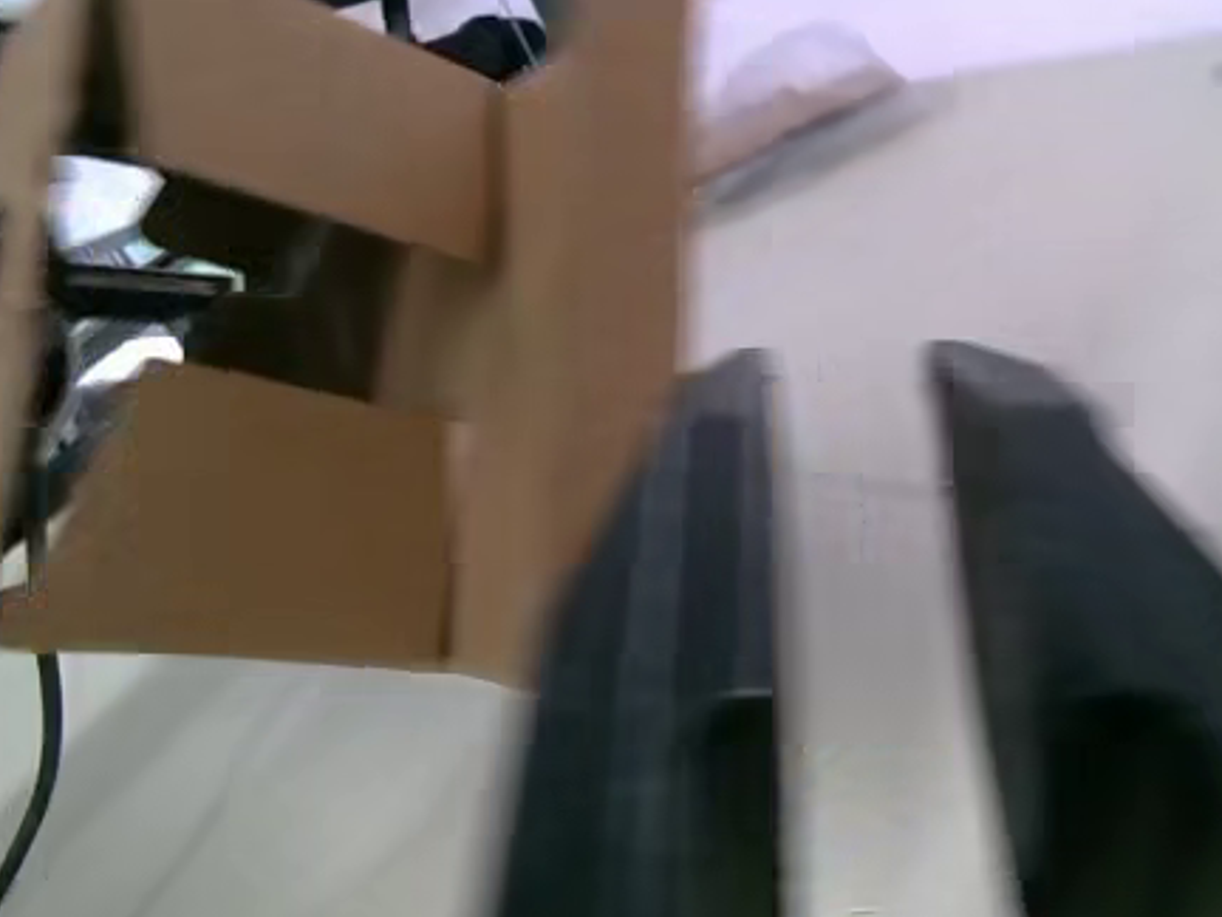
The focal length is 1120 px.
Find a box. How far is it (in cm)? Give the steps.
Position in the image: (380, 465)
Edge pixels: (280, 658), (326, 9)
Size in the image = √((326 - 280)² + (658 - 9)²) = 651 px
Physical size ≈ 9.3 cm
Depth = focal length × physical size / size in the image = 1120 × 9.3 / 651 = 16.0 cm
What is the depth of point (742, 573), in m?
0.068
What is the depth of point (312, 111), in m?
0.161
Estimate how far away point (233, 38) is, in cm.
15.6
